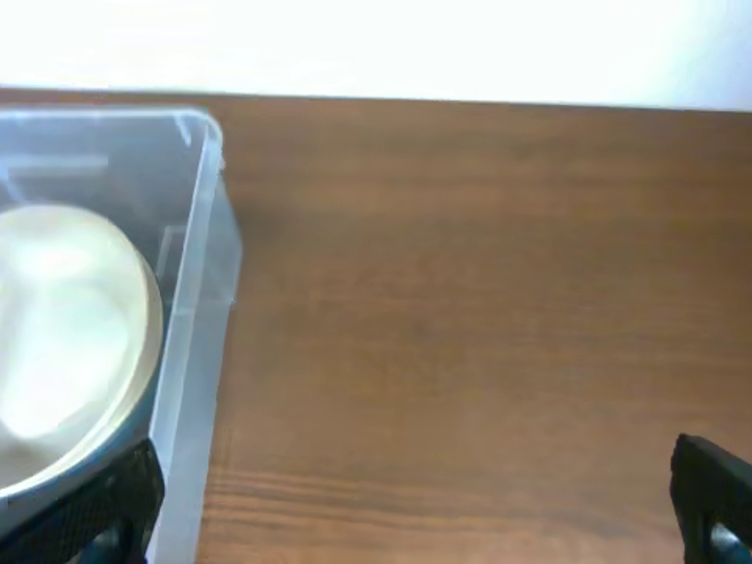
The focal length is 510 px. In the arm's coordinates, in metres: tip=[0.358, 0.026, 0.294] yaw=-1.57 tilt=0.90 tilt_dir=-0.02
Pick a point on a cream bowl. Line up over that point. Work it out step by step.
Cream bowl: pixel (24, 339)
Spot straight below the gripper: (393, 522)
Error right in the picture ≈ -0.294 m
Error up in the picture ≈ 0.125 m
Picture right, in the arm's axes = (cos(yaw), sin(yaw)) = (cos(-1.57), sin(-1.57)) = (0.001, -1.000)
Picture up, in the arm's axes = (-sin(yaw), cos(yaw)) = (1.000, 0.001)
Move = error right · picture right + error up · picture up = -0.294 · (0.001, -1.000) + 0.125 · (1.000, 0.001) = (0.125, 0.294) m
New position = tip + move = (0.358, 0.026) + (0.125, 0.294) = (0.483, 0.320) m
Length of the move = √(0.125² + 0.294²) = 0.319 m
Lined up before the move (within 0.02 m)? 0.319 ≥ 0.02, so no
